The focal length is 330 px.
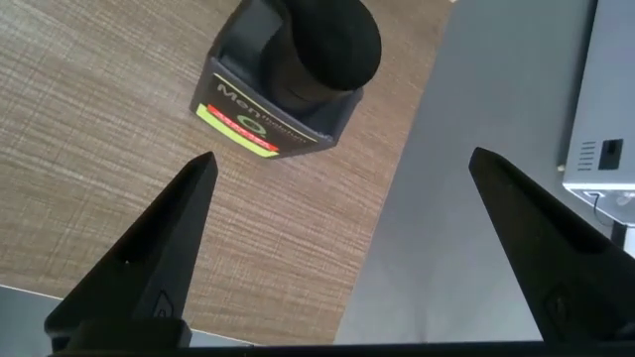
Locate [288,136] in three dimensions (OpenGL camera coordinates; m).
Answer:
(-0.013, 0.020, -0.155)

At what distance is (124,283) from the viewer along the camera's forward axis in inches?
2.81

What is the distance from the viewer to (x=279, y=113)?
13.5 cm

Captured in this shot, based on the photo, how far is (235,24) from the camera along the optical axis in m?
0.122

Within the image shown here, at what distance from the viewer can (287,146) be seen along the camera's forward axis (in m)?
0.171

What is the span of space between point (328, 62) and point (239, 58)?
0.152ft

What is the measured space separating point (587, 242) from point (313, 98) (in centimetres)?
8.9

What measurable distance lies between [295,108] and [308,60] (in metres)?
0.033

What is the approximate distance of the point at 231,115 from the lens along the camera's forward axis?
16.6cm

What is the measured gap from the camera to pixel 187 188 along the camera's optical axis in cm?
10.2

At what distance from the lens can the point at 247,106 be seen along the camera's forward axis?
0.476ft

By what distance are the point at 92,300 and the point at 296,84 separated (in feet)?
0.267

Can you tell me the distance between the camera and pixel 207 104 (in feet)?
0.565

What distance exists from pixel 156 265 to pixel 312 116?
3.25 inches

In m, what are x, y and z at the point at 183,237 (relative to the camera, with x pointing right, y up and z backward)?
(-0.038, -0.017, -0.093)

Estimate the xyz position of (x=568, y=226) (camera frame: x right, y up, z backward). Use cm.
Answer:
(6.6, -1.3, -8.3)

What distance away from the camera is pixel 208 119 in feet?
0.655
